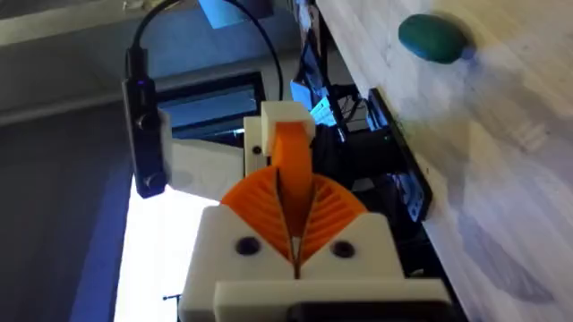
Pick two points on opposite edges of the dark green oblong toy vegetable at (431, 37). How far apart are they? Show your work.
True span ≈ 3.4 cm
Opposite edges: (422, 57), (442, 18)
Apparent span = √((442 - 422)² + (57 - 18)²) = 44 px
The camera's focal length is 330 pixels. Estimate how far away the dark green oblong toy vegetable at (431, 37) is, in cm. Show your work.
Distance from the camera = focal length · true span / apparent span = 330 · 3.4 / 44 = 25.5 cm
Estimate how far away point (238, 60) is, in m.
3.90
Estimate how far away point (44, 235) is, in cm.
259.1
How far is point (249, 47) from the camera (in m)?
3.71
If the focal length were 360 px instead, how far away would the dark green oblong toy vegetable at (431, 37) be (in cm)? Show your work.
Distance from the camera = focal length · true span / apparent span = 360 · 3.4 / 44 = 27.8 cm
